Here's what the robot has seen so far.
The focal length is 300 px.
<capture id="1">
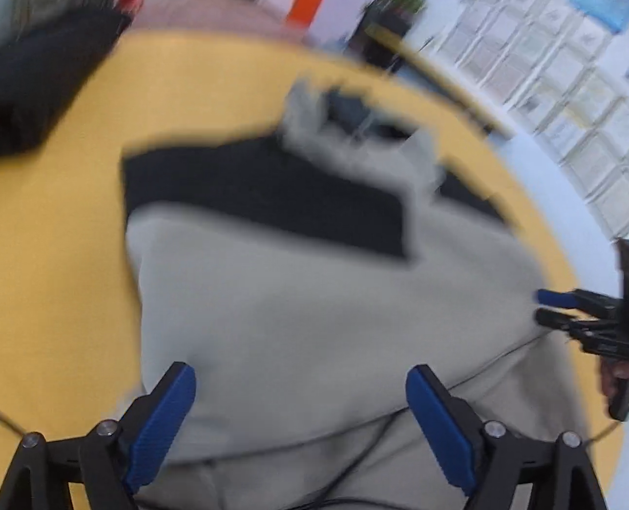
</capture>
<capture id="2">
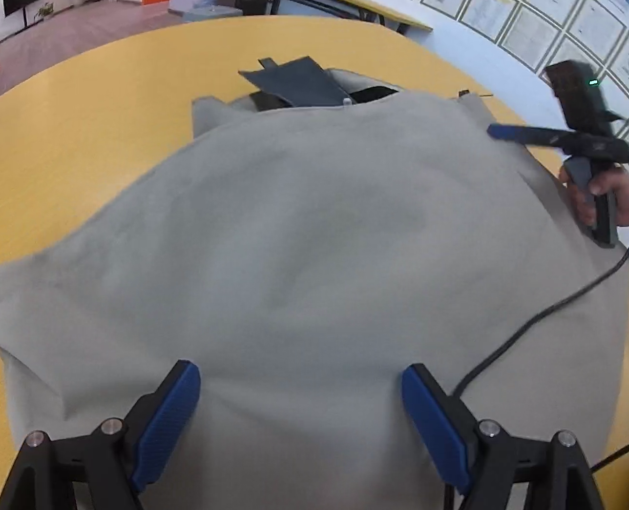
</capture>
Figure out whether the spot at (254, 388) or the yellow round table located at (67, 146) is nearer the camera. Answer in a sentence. Looking at the yellow round table located at (67, 146) and the spot at (254, 388), the camera sits closer to the spot at (254, 388).
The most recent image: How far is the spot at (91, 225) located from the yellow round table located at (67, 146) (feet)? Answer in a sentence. The distance of the spot at (91, 225) from the yellow round table located at (67, 146) is about 0.5 ft.
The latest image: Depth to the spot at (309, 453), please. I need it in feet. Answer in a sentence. The spot at (309, 453) appears at a camera distance of 0.4 ft.
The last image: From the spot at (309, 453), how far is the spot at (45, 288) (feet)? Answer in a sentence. From the spot at (309, 453) to the spot at (45, 288) it is 0.6 ft.
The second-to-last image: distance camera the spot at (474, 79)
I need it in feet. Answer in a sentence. Relative to the camera, the spot at (474, 79) sits at a depth of 5.6 ft.
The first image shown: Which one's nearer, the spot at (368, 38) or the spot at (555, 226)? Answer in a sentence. Of the spot at (368, 38) and the spot at (555, 226), the lower depth value goes to the spot at (555, 226).
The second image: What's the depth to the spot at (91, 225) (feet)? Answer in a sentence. The spot at (91, 225) appears at a camera distance of 0.5 ft.
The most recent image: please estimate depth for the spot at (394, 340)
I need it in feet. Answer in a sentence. Looking through the camera, the spot at (394, 340) is about 0.4 ft away.
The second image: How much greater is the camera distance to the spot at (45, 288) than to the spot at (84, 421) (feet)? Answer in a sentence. How much farther the spot at (45, 288) is than the spot at (84, 421) from the camera: 0.1 ft.
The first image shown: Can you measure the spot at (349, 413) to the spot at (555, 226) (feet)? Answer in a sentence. A string stretched from the spot at (349, 413) to the spot at (555, 226) would measure 6.1 ft.
